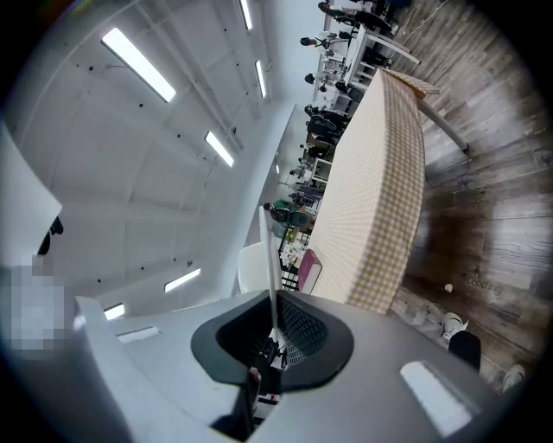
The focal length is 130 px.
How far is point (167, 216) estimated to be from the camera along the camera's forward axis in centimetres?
241.0

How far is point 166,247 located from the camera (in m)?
2.57

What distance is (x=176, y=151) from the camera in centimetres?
207.4

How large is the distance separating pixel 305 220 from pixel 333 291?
197.3 centimetres

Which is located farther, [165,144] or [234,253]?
[234,253]

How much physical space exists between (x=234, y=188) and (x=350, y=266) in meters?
4.24

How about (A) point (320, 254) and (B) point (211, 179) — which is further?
(B) point (211, 179)

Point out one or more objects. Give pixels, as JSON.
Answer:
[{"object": "plate", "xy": [270, 260]}]

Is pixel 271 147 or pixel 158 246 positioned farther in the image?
pixel 271 147

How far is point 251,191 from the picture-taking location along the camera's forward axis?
4.05 m

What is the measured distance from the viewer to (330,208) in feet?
2.51

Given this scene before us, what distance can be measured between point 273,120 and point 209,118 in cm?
231.5

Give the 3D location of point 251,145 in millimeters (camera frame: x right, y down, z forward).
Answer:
(-821, -2605, 3970)

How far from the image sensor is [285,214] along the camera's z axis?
7.934ft

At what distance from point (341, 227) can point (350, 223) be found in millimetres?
65

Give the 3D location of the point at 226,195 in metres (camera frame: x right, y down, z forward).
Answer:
(-1.633, -0.925, 4.094)

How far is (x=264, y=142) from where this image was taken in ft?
12.92

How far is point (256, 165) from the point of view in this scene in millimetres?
4017
